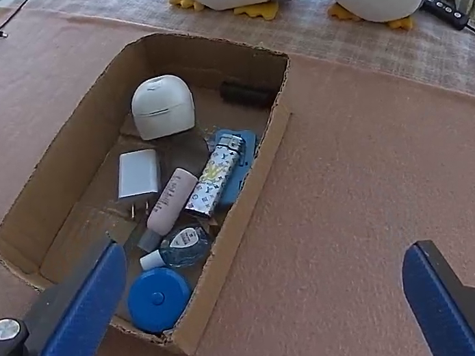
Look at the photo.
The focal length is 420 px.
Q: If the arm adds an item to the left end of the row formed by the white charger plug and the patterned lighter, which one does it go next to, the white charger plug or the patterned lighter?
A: the white charger plug
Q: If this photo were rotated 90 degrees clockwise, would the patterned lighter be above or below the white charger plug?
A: below
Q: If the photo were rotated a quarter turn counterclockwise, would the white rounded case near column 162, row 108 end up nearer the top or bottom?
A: bottom
